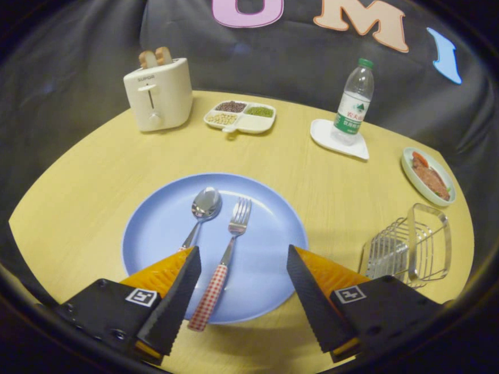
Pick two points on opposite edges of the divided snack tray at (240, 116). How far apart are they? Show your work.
Real span ≈ 17.2 cm
Edge pixels: (204, 115), (275, 118)
Span in pixels = √((275 - 204)² + (118 - 115)²) = 71 px
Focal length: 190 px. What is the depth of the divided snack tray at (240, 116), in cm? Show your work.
Depth = focal length × real span / span in pixels = 190 × 17.2 / 71 = 46.0 cm
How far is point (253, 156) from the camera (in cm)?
33.8
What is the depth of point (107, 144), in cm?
36.7
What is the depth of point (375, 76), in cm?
41.0
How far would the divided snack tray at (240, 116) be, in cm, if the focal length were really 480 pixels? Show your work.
Depth = focal length × real span / span in pixels = 480 × 17.2 / 71 = 116.3 cm
